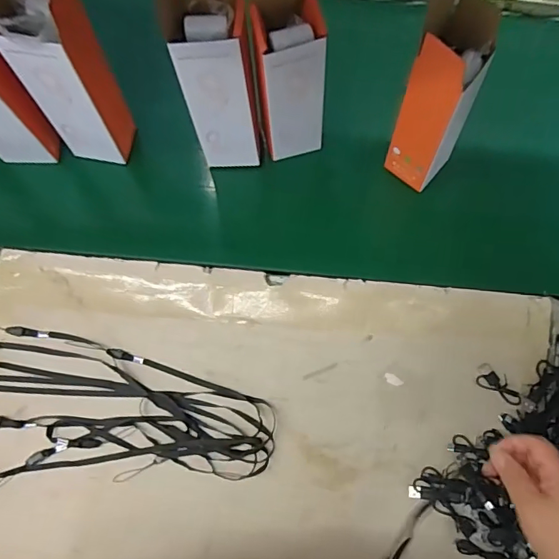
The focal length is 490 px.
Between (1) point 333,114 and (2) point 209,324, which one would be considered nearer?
(2) point 209,324

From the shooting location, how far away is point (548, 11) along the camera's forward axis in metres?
0.68

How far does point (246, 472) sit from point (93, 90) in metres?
0.42

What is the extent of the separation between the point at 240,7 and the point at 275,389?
373 mm

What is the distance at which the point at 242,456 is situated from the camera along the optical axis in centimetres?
51.5

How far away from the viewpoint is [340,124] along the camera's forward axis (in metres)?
0.81

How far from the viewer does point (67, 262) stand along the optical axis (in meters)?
0.59

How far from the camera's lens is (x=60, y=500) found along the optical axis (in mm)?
504

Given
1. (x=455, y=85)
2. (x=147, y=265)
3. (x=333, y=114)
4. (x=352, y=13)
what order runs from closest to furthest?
(x=455, y=85) < (x=147, y=265) < (x=352, y=13) < (x=333, y=114)

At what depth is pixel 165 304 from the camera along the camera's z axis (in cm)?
57.3

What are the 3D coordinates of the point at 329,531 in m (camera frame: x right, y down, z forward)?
(0.054, 0.271, 0.489)

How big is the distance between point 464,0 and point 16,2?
1.279 ft

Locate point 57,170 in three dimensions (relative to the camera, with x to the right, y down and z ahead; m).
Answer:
(-0.276, -0.131, 0.682)

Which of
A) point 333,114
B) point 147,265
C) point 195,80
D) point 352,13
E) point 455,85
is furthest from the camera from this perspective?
point 333,114

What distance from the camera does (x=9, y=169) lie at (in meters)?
0.68

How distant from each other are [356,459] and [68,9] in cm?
50.5

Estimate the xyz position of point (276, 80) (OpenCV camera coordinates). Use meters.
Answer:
(0.001, -0.190, 0.516)

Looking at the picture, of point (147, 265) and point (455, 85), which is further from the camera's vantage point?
point (147, 265)

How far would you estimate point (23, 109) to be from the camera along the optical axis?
56.3 centimetres

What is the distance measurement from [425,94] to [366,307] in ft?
0.74

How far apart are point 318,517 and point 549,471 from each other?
24.3cm

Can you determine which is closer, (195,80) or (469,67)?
(469,67)

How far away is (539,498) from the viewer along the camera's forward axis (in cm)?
35.9
